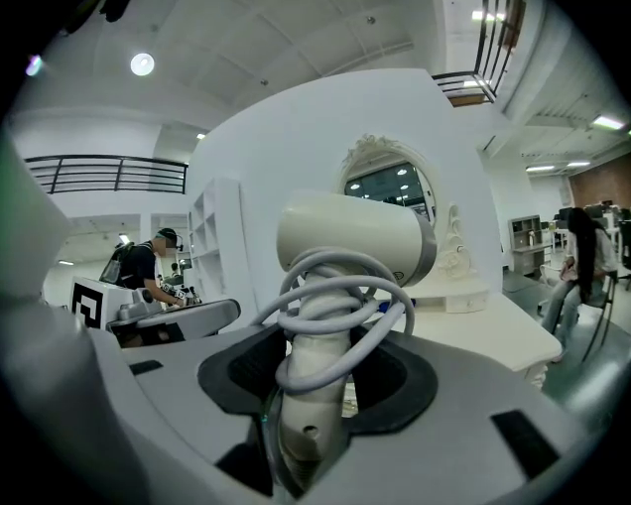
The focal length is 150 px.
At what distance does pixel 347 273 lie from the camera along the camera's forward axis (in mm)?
105

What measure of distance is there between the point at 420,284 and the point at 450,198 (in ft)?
1.290

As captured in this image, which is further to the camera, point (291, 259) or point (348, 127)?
point (348, 127)

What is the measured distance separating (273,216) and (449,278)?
112.6 centimetres

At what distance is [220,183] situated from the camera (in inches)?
45.44

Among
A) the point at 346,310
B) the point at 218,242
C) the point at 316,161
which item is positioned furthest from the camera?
the point at 218,242

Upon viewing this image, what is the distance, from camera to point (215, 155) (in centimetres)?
165.2

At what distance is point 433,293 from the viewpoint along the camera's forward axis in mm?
503

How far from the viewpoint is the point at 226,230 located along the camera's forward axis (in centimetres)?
118.2

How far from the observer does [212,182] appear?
44.72 inches

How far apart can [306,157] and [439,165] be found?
74.2cm

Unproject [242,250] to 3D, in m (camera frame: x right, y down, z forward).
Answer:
(-0.665, -0.018, 1.290)

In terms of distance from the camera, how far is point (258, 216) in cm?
118.6

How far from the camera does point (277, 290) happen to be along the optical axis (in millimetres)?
1139

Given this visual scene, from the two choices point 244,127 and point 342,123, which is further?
point 244,127

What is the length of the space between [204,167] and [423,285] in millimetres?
3025

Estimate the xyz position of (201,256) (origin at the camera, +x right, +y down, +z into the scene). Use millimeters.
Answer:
(-1264, 46, 1440)

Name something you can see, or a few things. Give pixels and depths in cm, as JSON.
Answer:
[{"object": "cream plastic hair dryer", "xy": [345, 236], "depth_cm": 10.6}]
